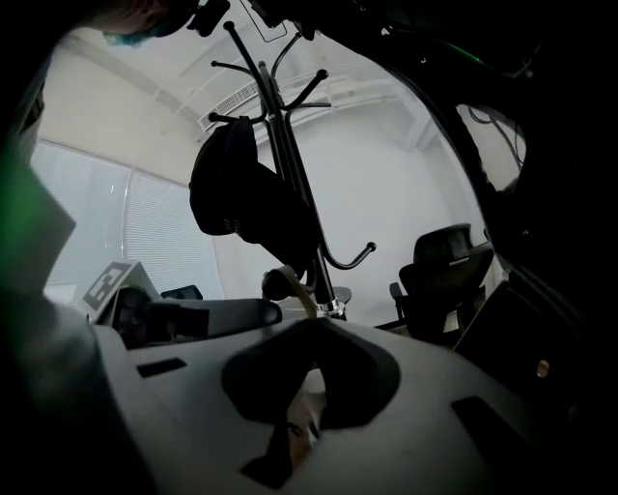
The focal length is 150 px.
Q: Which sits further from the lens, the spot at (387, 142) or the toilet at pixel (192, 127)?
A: The camera can't see the toilet from here.
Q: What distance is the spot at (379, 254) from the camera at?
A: Approximately 1.50 m
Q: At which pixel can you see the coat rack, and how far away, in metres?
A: (289, 163), 0.23 m
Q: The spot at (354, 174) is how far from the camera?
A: Approximately 1.60 m
